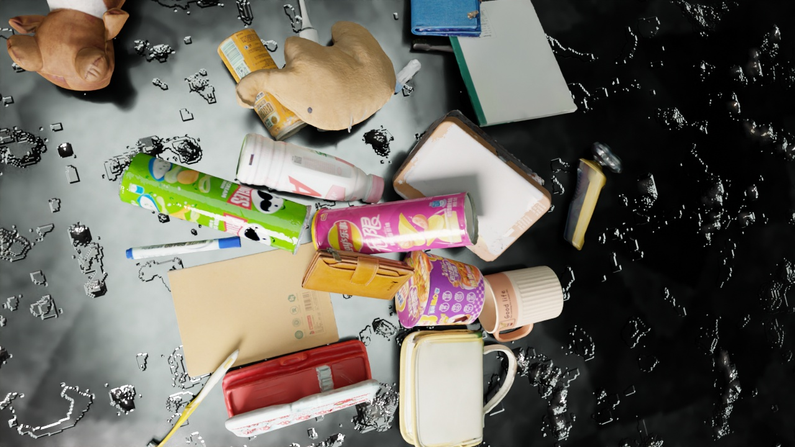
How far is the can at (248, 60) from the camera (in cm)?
77.3
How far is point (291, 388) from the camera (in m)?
0.708
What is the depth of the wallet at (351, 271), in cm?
76.4
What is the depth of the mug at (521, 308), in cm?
83.9
